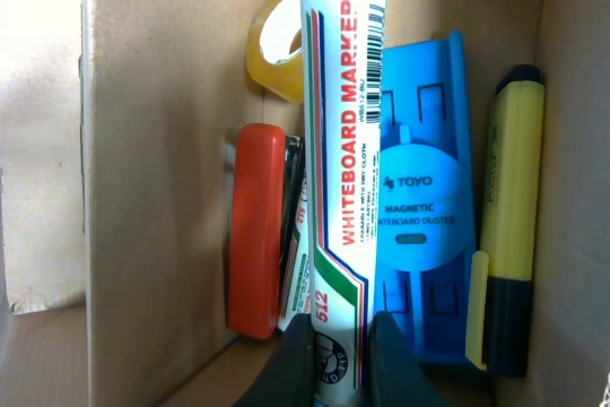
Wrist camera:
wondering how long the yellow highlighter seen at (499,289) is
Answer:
Approximately 11.5 centimetres.
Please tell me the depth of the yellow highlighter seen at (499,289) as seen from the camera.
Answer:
Approximately 13.1 centimetres.
